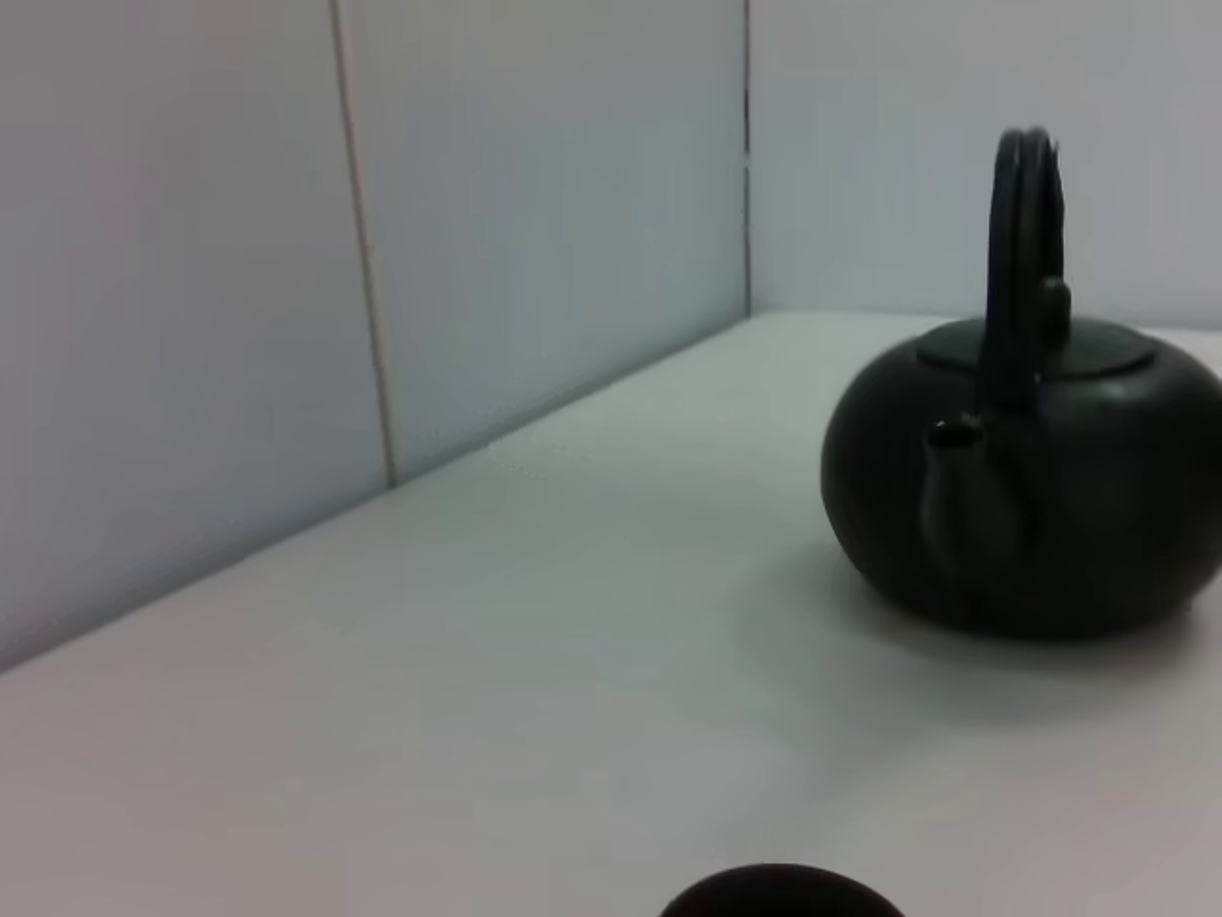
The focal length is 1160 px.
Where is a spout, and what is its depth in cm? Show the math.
Location: (974, 520)
Opposite edges: (921, 516), (1018, 495)
Size in pixels = √((1018 - 921)² + (516 - 495)²) = 99 px
Physical size ≈ 2.6 cm
Distance = focal length × physical size / size in pixels = 1160 × 2.6 / 99 = 30.5 cm
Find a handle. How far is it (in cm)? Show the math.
Location: (1028, 295)
Opposite edges: (1017, 411), (1041, 129)
Size in pixels = √((1041 - 1017)² + (411 - 129)²) = 283 px
Physical size ≈ 8.6 cm
Distance = focal length × physical size / size in pixels = 1160 × 8.6 / 283 = 35.3 cm
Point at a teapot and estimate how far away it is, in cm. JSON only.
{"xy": [1024, 457], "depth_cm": 33.6}
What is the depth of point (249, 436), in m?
0.484
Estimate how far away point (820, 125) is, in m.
0.807
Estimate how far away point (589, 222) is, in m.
0.672
